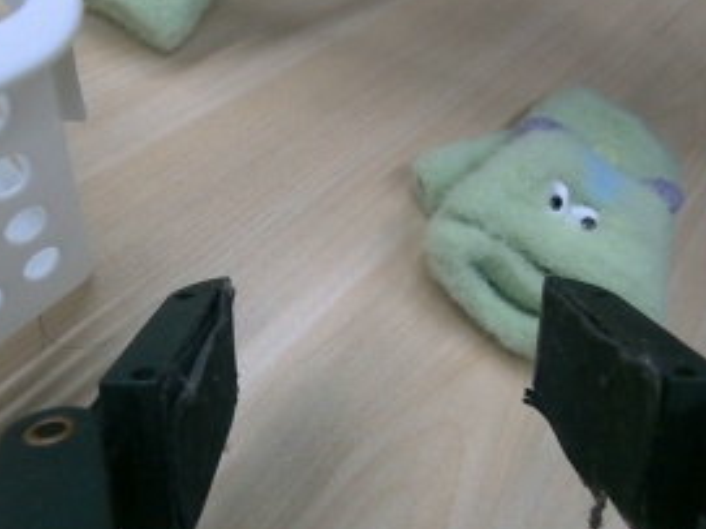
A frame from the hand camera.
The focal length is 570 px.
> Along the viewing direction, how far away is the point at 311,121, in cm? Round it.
20 centimetres
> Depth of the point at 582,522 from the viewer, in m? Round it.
0.14 metres
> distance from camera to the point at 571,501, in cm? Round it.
15 centimetres
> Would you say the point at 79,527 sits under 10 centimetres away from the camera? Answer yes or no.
yes
